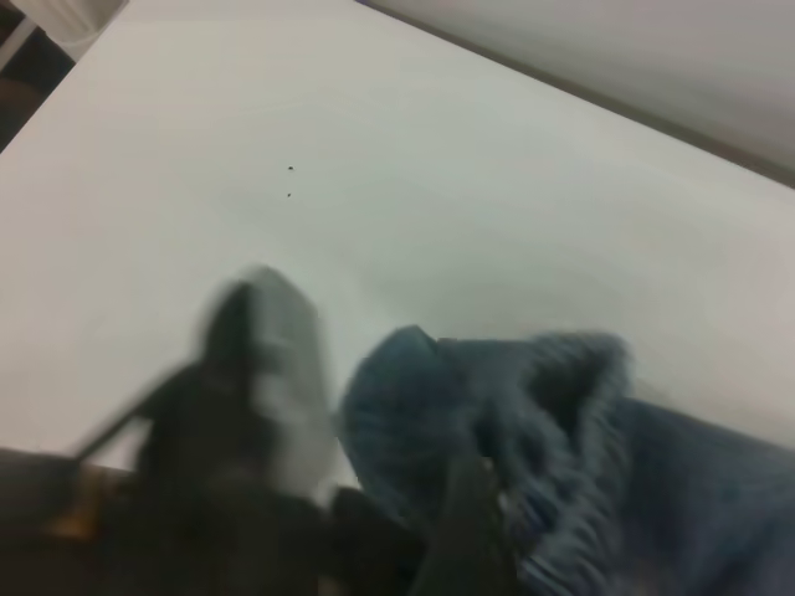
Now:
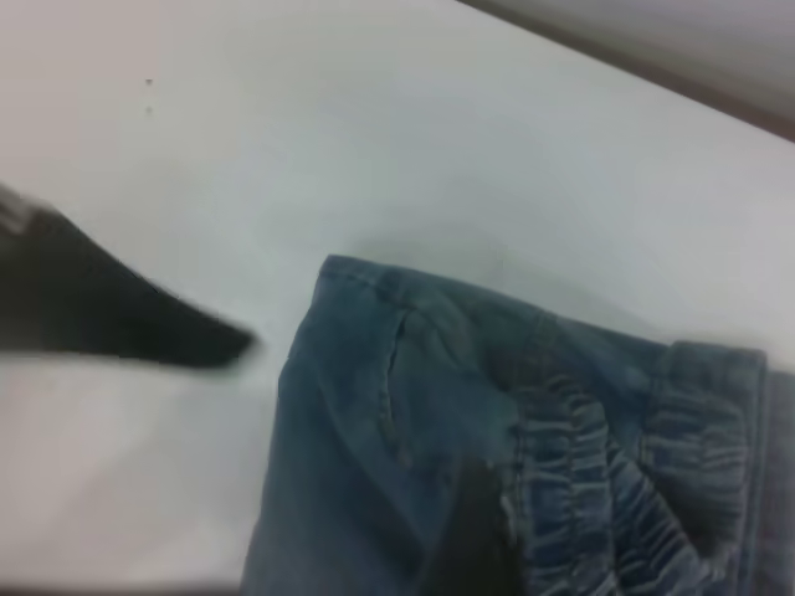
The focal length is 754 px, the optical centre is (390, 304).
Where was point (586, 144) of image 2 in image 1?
[714, 243]
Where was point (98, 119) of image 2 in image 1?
[240, 201]
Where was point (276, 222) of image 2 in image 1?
[399, 304]
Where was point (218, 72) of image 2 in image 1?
[351, 162]
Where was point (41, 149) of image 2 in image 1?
[186, 226]
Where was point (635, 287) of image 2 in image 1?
[765, 390]
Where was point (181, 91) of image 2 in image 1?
[317, 178]
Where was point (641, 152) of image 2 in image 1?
[772, 253]
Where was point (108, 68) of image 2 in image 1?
[251, 156]
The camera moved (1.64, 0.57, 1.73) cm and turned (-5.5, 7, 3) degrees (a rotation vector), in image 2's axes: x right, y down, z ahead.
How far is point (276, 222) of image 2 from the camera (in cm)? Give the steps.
In image 1: (399, 304)
Lens distortion: small
With the camera's turn undone = (399, 304) rotated by (5.5, -7, -3) degrees = (304, 233)
Parallax in x = 304 - 276 = 28 px
Pixels from centre = 304 - 390 = -86 px
Depth = (focal length × move right - pixels from centre × move ahead) / parallax = (754 × 1.64 - (-86) × 1.73) / 28 = (1236.56 - (-148.78)) / 28 = 1385.34 / 28 = 49.5 cm
